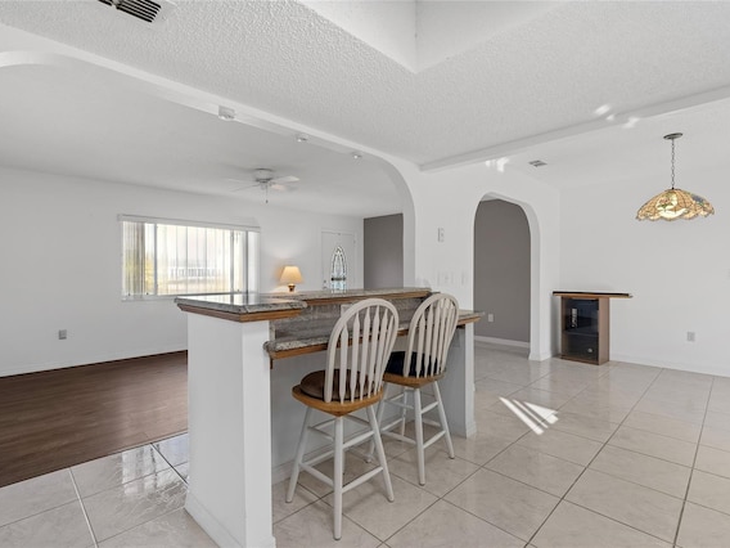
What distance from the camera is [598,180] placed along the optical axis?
5053mm

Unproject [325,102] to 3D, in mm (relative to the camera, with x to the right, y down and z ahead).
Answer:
(-237, -1031, 2362)

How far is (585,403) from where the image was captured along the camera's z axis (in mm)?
3506

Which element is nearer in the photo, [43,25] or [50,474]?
[43,25]

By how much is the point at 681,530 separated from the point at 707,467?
0.83m

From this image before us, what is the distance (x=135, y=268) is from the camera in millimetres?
5497

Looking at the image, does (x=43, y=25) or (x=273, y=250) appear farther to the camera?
(x=273, y=250)

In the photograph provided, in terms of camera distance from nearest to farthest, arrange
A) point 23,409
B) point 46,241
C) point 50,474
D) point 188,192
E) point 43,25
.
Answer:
point 43,25, point 50,474, point 23,409, point 46,241, point 188,192

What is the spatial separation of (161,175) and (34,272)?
1.88 metres

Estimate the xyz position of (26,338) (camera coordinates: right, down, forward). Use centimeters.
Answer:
(-402, 77, 464)

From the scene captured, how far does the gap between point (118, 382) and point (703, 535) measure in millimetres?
4870

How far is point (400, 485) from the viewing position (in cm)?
218

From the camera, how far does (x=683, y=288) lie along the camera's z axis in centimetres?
468

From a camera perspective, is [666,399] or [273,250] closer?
[666,399]

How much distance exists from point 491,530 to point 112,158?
4.64 m

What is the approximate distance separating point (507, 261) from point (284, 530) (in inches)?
218

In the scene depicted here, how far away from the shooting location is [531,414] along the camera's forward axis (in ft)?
10.6

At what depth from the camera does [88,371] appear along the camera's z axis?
473cm

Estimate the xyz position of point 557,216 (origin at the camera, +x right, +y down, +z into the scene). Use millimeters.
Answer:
(2722, -810, 5598)

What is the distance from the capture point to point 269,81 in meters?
2.11

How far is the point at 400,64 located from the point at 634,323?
188 inches

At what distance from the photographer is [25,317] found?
15.2 ft

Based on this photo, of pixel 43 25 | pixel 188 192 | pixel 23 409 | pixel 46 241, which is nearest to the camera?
pixel 43 25
